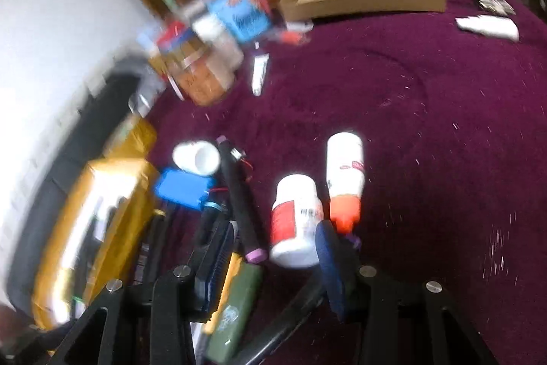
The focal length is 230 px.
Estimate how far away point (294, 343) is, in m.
0.12
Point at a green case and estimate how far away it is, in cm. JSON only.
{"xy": [224, 340], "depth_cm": 12.4}
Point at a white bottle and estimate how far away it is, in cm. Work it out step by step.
Position in the image: (345, 147)
Edge pixels: (327, 183), (364, 183)
Size in the image = 364 - 327 = 37 px
True size ≈ 2.5 cm
Distance from the camera = focal length * true size / size in the image = 230 * 2.5 / 37 = 15.5 cm
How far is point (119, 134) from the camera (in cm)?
39.7
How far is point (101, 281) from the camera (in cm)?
17.8
